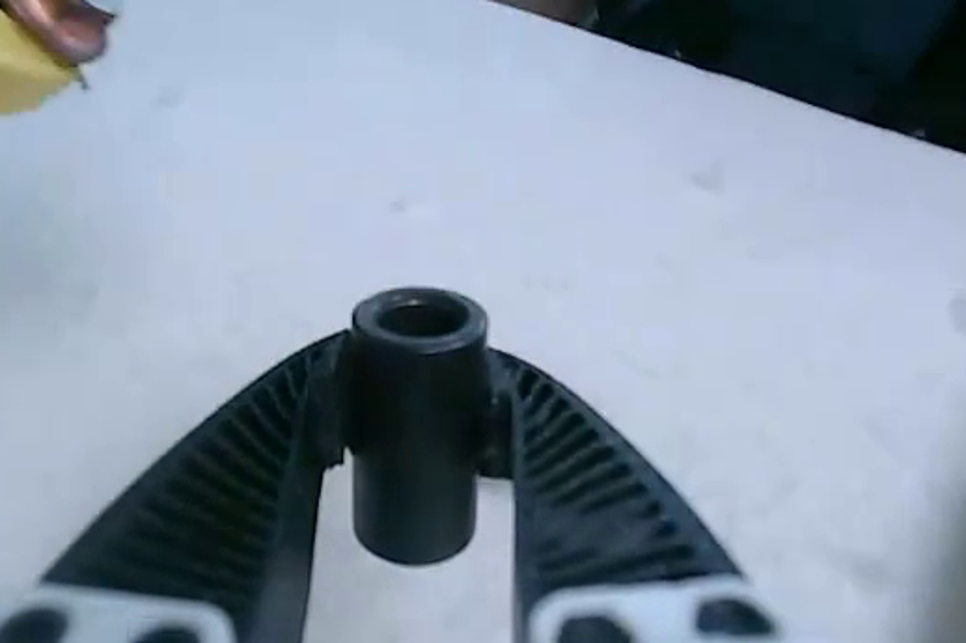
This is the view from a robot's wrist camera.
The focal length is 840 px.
the black sleeve measured width = 2.1 centimeters.
